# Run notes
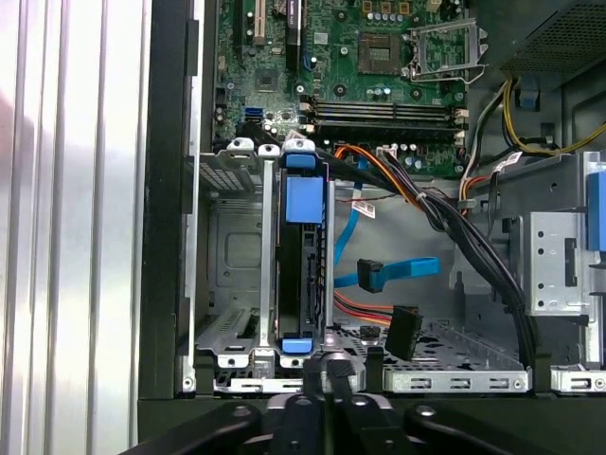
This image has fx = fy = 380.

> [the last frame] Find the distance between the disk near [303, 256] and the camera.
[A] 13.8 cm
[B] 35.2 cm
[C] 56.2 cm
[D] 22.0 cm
D
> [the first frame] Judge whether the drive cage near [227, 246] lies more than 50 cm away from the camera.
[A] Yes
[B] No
B
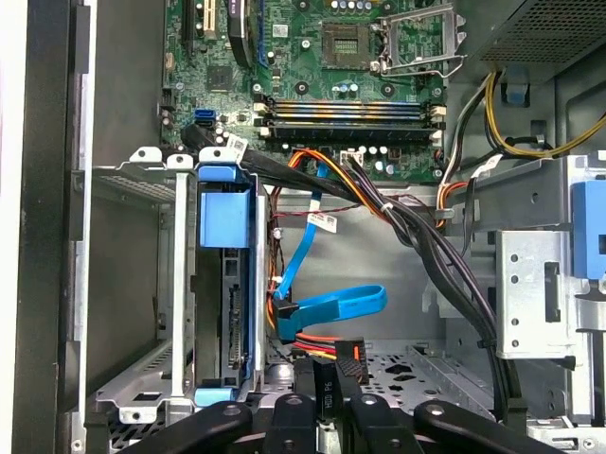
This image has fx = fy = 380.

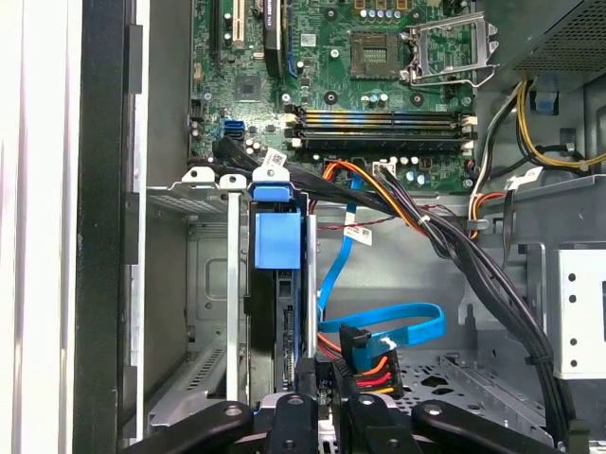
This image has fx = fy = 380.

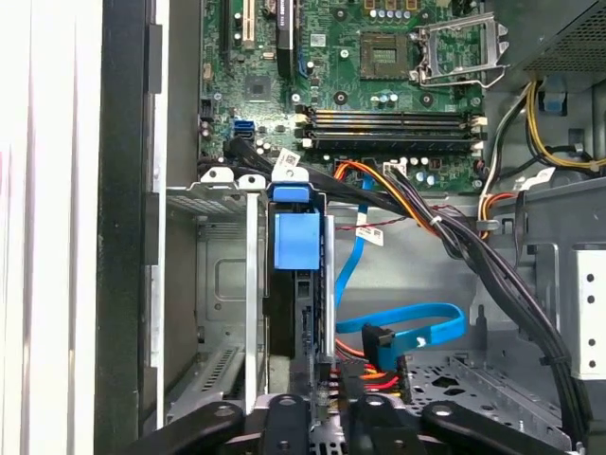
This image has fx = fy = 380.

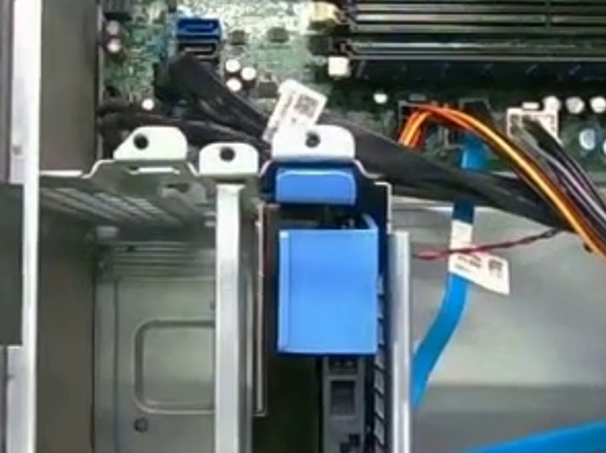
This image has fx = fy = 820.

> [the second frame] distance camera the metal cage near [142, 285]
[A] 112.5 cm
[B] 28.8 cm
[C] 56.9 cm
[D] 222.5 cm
B
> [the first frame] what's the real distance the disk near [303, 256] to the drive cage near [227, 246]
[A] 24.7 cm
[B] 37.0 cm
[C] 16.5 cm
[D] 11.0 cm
C
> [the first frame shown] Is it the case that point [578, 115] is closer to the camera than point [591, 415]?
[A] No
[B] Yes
A
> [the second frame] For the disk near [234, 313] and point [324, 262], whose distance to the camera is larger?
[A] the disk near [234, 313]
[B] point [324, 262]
B
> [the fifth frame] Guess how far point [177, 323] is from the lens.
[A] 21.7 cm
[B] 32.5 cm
B
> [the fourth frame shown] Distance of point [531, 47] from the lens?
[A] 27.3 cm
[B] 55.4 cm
A
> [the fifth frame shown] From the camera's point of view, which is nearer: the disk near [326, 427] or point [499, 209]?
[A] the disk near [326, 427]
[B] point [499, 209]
A
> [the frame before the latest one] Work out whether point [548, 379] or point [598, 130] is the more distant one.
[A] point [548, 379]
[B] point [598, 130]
B
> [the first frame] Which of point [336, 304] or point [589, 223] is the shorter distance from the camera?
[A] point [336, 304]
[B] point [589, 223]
B
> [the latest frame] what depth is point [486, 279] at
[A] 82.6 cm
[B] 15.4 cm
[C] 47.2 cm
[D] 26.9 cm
D
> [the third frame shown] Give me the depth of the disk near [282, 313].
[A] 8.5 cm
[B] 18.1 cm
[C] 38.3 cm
B
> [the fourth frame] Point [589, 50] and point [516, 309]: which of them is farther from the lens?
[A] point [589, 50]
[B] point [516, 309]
A
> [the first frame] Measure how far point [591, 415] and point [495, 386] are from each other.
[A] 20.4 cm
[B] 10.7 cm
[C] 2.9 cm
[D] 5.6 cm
D
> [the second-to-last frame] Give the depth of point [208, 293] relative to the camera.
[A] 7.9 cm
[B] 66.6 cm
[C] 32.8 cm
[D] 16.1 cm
C
